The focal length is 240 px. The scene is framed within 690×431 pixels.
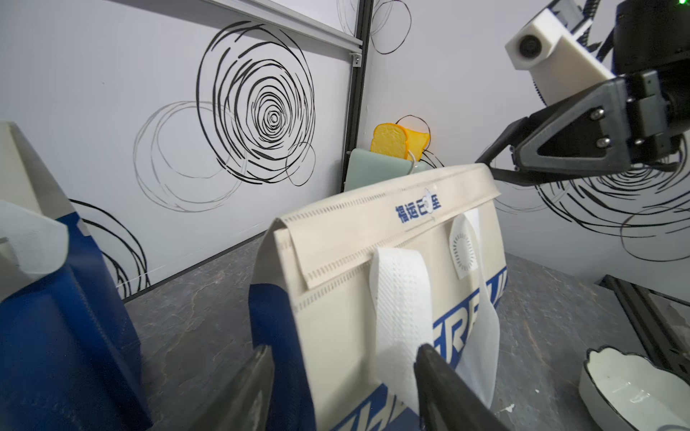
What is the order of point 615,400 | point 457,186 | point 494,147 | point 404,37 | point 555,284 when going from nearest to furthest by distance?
point 457,186
point 494,147
point 615,400
point 555,284
point 404,37

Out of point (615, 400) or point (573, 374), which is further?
point (573, 374)

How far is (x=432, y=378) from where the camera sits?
0.249 feet

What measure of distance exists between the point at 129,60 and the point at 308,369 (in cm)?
45.2

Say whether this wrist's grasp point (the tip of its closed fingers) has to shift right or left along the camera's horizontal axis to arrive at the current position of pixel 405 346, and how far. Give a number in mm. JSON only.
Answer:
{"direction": "right", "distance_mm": 26}

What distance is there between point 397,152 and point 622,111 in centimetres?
49.8

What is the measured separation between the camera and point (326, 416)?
0.319 feet

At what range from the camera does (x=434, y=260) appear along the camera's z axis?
0.491ft

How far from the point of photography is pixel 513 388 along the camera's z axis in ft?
1.044

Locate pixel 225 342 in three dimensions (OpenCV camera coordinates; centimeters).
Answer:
(-16.2, 16.1, 33.1)

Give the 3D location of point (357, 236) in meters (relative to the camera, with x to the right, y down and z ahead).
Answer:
(0.007, 0.008, 0.114)

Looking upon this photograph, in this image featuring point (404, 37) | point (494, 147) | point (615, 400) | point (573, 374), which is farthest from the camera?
point (404, 37)

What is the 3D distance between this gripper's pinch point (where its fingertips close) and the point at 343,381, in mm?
17

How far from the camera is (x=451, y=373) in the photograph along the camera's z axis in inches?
2.97

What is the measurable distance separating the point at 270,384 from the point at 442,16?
0.784 metres

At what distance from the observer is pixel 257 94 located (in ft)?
1.681

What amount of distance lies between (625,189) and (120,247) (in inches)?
38.37

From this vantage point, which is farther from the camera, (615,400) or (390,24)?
(390,24)

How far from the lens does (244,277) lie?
0.443 meters

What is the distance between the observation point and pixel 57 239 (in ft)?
0.497

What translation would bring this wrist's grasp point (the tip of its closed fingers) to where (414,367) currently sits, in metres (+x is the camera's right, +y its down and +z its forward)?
(0.028, 0.006, 0.001)

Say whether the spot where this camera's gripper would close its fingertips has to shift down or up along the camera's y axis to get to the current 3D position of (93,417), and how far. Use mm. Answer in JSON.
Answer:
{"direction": "down", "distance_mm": 75}

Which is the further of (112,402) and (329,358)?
(112,402)

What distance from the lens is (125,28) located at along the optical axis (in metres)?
0.320

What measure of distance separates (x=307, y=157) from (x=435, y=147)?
37.2 cm

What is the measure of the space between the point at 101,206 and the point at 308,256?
1.408 feet

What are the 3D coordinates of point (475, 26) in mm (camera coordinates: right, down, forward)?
(314, -425, 570)
